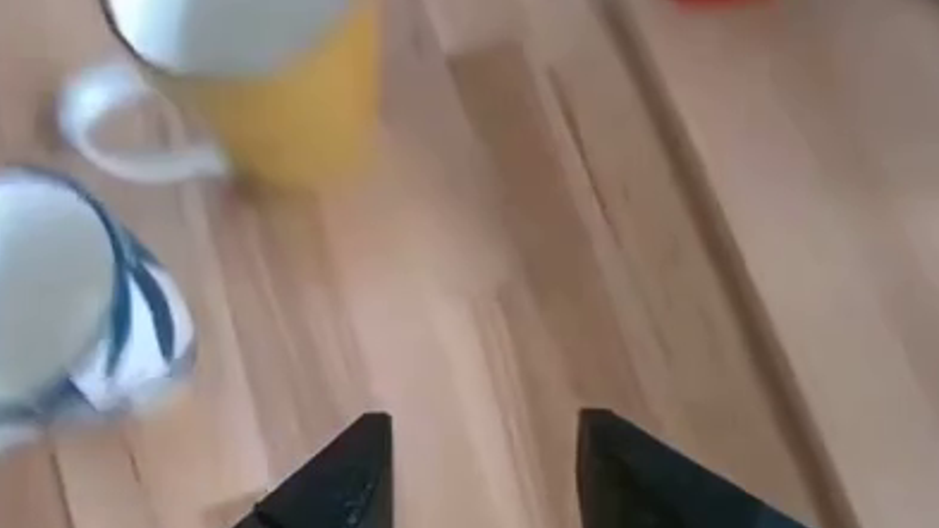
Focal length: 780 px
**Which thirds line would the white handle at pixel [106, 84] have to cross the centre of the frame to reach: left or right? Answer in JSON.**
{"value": "right"}

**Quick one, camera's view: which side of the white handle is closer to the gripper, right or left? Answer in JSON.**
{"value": "right"}

